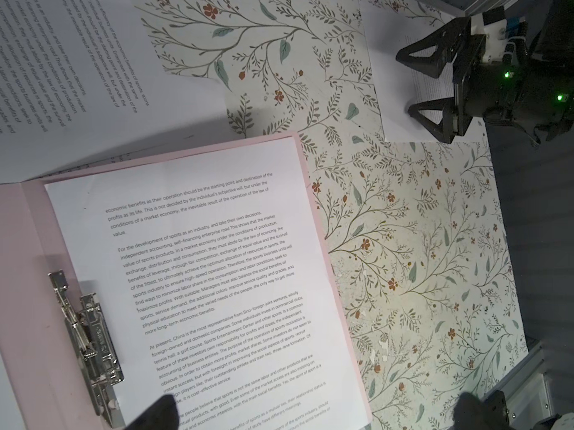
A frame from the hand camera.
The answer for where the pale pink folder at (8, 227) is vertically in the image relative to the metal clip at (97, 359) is up.
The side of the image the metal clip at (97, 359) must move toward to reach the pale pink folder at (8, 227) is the left.
